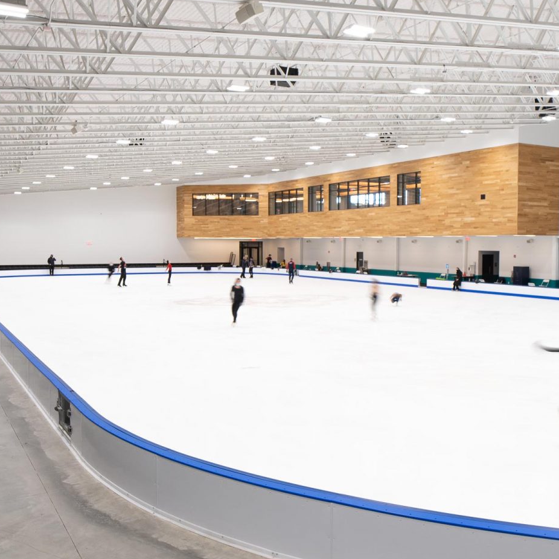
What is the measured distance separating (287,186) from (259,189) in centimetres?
339

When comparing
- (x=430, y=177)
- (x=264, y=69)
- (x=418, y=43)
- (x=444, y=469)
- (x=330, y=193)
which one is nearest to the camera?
(x=444, y=469)

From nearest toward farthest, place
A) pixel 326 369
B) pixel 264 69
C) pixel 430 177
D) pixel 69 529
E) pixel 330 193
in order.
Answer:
pixel 69 529
pixel 326 369
pixel 264 69
pixel 430 177
pixel 330 193

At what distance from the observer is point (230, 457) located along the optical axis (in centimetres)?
632

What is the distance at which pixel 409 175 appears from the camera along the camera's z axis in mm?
32519

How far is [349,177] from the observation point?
37.9 meters

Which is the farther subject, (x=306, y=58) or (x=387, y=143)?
(x=387, y=143)

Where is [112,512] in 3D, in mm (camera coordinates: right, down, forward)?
(-1336, 1878, 5217)

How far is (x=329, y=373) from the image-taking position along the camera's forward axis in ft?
34.1

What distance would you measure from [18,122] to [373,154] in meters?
20.1

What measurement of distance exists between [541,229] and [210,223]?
27979 mm

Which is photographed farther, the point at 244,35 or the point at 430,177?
the point at 430,177

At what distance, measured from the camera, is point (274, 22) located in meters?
16.2

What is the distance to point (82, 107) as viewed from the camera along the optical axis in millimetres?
22637

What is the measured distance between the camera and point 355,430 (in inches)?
283

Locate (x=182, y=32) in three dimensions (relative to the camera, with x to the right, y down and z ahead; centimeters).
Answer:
(-179, -458, 1193)

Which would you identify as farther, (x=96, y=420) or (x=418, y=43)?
(x=418, y=43)

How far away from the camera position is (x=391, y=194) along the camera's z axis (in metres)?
33.8

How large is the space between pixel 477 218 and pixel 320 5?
1923 cm

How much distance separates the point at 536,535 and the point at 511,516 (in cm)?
143

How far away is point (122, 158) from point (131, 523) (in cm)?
2940

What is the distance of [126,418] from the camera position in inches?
309

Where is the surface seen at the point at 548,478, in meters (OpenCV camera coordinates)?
(2.47, 1.82, 5.62)
